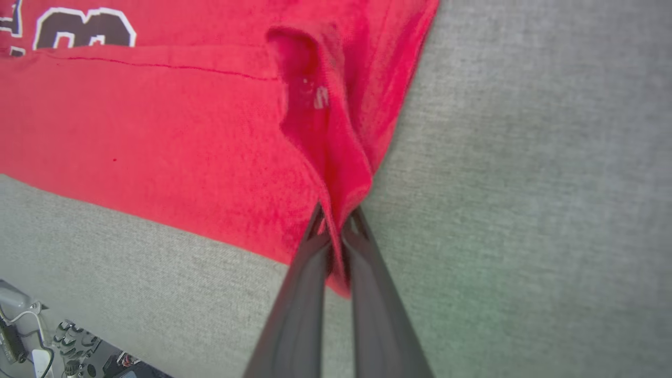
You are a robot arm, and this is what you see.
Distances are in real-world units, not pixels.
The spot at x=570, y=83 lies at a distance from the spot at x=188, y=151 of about 15.1 cm.
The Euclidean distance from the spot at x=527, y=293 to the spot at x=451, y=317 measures 2.9 cm.
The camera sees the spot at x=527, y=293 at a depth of 9.1 cm.
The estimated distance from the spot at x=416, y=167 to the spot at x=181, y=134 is 10.4 cm.
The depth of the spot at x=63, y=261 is 15.5 cm.
